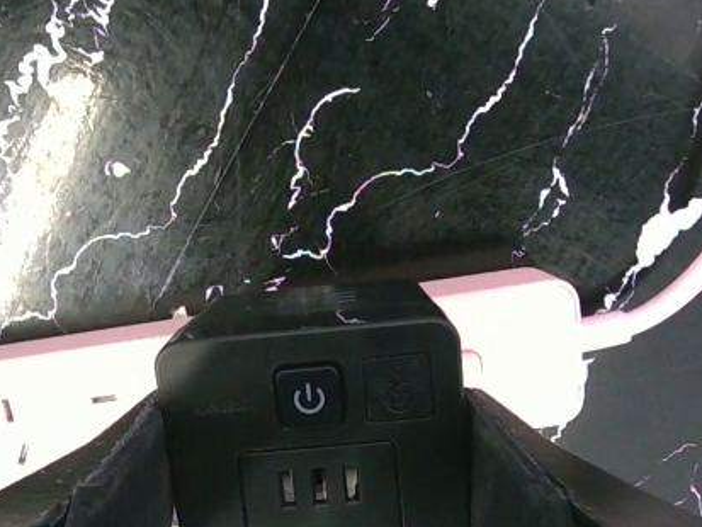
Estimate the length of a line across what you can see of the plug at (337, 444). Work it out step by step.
Real size ≈ 5.7 cm
Opposite edges: (168, 458), (463, 435)
Apparent size = √((463 - 168)² + (458 - 435)²) = 296 px
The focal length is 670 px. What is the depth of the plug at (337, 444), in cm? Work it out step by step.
Depth = focal length × real size / apparent size = 670 × 5.7 / 296 = 12.9 cm
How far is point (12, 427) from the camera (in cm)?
19.3
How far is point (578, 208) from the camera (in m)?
0.205
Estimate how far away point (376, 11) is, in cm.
18.9
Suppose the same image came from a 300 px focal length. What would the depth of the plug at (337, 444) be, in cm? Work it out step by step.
Depth = focal length × real size / apparent size = 300 × 5.7 / 296 = 5.8 cm
